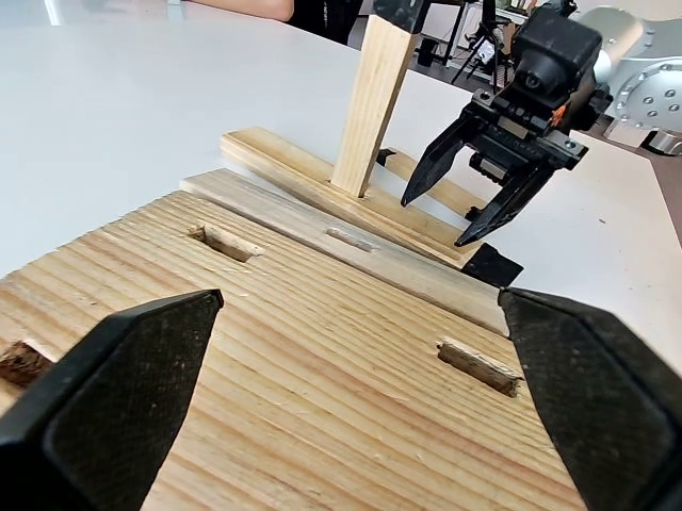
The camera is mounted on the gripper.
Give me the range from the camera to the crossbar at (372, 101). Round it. ~20 centimeters
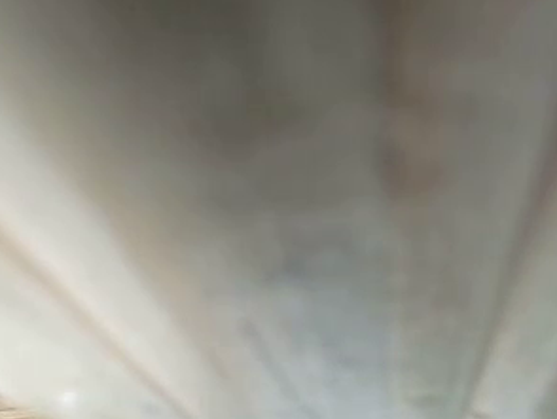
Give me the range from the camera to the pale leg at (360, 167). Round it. ~4 centimeters
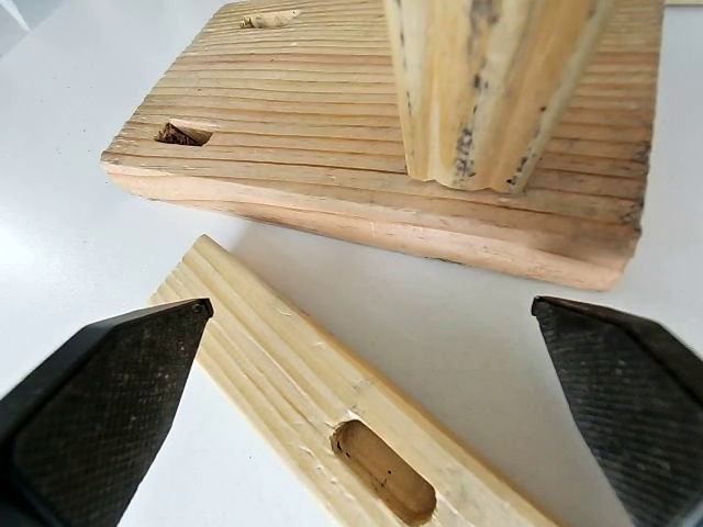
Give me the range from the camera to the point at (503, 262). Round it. ~11 centimeters
